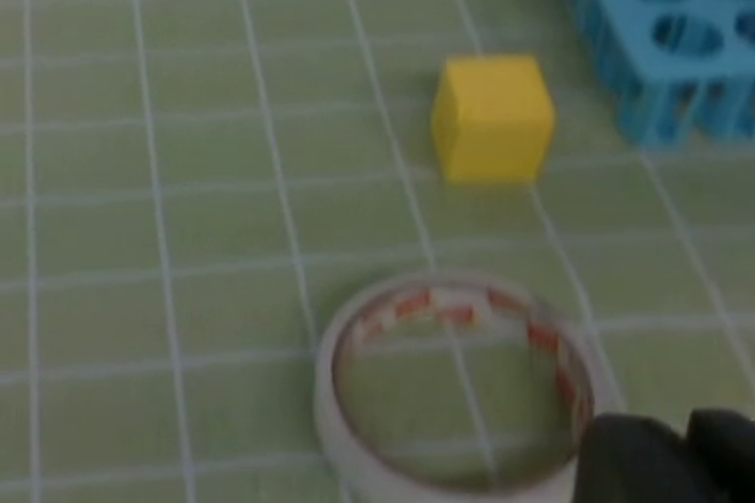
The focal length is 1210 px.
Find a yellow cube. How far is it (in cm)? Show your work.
Location: (493, 109)
Edge pixels: (492, 57), (492, 181)
Span in pixels = 181 − 57 = 124 px
True span ≈ 4.9 cm
Depth = focal length × true span / span in pixels = 1210 × 4.9 / 124 = 47.8 cm
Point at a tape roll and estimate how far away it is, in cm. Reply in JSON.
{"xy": [471, 299], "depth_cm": 43.3}
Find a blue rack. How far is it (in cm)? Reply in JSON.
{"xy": [719, 41], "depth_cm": 47.4}
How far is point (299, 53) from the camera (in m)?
0.54
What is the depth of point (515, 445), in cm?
40.6
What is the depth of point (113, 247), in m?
0.46
